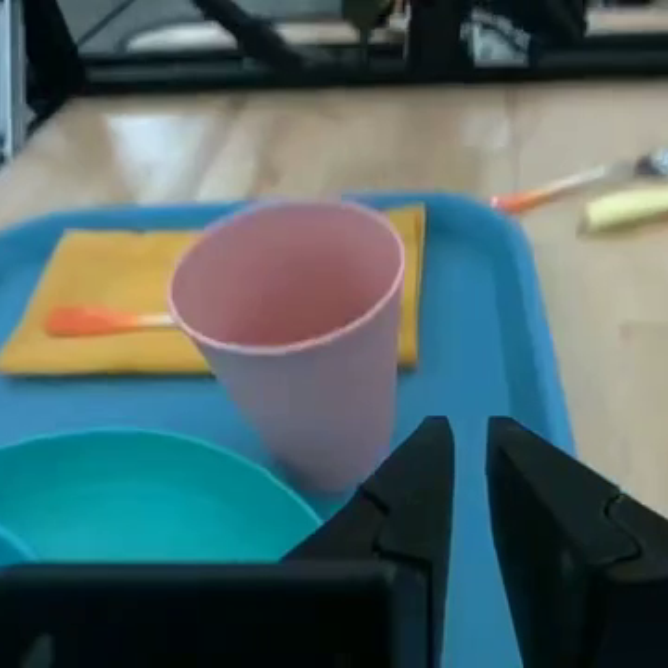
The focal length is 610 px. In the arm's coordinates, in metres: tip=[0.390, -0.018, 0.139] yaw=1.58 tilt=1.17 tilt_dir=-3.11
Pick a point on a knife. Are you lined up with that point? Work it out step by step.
Knife: at (637, 205)
Where the gripper would land if lowered vertically: below the image
Error right in the image ≈ 0.133 m
Error up in the image ≈ 0.281 m
Image right, in the arm's axes = (cos(yaw), sin(yaw)) = (cos(1.58), sin(1.58)) = (-0.009, 1.000)
Image up, in the arm's axes = (-sin(yaw), cos(yaw)) = (-1.000, -0.009)
Move = error right × image right + error up × image up = 0.133 × (-0.009, 1.000) + 0.281 × (-1.000, -0.009) = (-0.282, 0.130) m
New position = tip + move = (0.390, -0.018) + (-0.282, 0.130) = (0.108, 0.112) m
Length of the move = √((-0.282)² + 0.130²) = 0.311 m
Lined up (within 0.02 m)? 0.311 ≥ 0.02, so no
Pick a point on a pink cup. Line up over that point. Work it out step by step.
Pink cup: at (290, 269)
Where the gripper would land if lowered vertically: below the image
Error right in the image ≈ -0.062 m
Error up in the image ≈ 0.132 m
Image right, in the arm's axes = (cos(yaw), sin(yaw)) = (cos(1.58), sin(1.58)) = (-0.009, 1.000)
Image up, in the arm's axes = (-sin(yaw), cos(yaw)) = (-1.000, -0.009)
Move = error right × image right + error up × image up = -0.062 × (-0.009, 1.000) + 0.132 × (-1.000, -0.009) = (-0.131, -0.063) m
New position = tip + move = (0.390, -0.018) + (-0.131, -0.063) = (0.259, -0.081) m
Length of the move = √((-0.131)² + (-0.063)²) = 0.145 m
Lined up already (within 0.02 m)? 0.145 ≥ 0.02, so no
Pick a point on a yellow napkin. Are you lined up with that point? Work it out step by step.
Yellow napkin: at (110, 269)
Where the gripper would land if lowered vertically: below the image
Error right in the image ≈ -0.202 m
Error up in the image ≈ 0.232 m
Image right, in the arm's axes = (cos(yaw), sin(yaw)) = (cos(1.58), sin(1.58)) = (-0.009, 1.000)
Image up, in the arm's axes = (-sin(yaw), cos(yaw)) = (-1.000, -0.009)
Move = error right × image right + error up × image up = -0.202 × (-0.009, 1.000) + 0.232 × (-1.000, -0.009) = (-0.230, -0.204) m
New position = tip + move = (0.390, -0.018) + (-0.230, -0.204) = (0.160, -0.222) m
Length of the move = √((-0.230)² + (-0.204)²) = 0.307 m
Lined up (within 0.02 m)? 0.307 ≥ 0.02, so no
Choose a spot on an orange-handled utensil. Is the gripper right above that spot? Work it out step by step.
Orange-handled utensil: at (73, 321)
Where the gripper would land if lowered vertically: below the image
Error right in the image ≈ -0.209 m
Error up in the image ≈ 0.188 m
Image right, in the arm's axes = (cos(yaw), sin(yaw)) = (cos(1.58), sin(1.58)) = (-0.009, 1.000)
Image up, in the arm's axes = (-sin(yaw), cos(yaw)) = (-1.000, -0.009)
Move = error right × image right + error up × image up = -0.209 × (-0.009, 1.000) + 0.188 × (-1.000, -0.009) = (-0.186, -0.211) m
New position = tip + move = (0.390, -0.018) + (-0.186, -0.211) = (0.204, -0.229) m
Length of the move = √((-0.186)² + (-0.211)²) = 0.281 m
Lined up (within 0.02 m)? 0.281 ≥ 0.02, so no
